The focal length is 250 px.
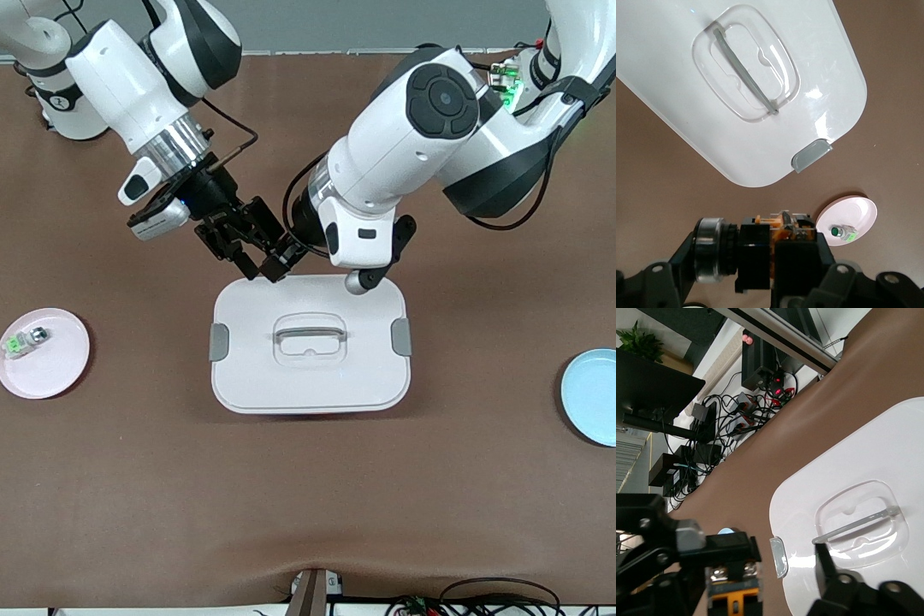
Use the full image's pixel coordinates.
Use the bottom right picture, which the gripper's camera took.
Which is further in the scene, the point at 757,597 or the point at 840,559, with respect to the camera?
the point at 840,559

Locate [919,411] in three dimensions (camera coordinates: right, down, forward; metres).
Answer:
(0.170, -0.058, 0.275)

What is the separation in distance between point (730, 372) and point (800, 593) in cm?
91.0

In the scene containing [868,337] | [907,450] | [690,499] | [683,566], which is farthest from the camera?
[690,499]

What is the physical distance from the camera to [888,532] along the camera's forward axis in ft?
0.922

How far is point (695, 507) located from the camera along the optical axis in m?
1.063

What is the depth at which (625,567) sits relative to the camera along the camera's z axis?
0.424 ft

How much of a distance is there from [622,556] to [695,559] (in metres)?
0.041

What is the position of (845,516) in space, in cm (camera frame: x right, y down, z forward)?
(10.2, 7.4, 33.0)

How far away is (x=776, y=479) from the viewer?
68.3 centimetres

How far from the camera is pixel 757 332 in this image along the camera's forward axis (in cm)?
45.1

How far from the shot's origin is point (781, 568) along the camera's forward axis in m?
0.397

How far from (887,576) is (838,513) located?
9.6cm

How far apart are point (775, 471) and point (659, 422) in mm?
590

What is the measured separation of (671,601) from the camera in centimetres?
9.6

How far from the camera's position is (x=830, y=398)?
57.3cm

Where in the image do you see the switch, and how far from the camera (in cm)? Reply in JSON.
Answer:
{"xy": [732, 593], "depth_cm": 13.7}

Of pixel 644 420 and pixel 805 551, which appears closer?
pixel 805 551
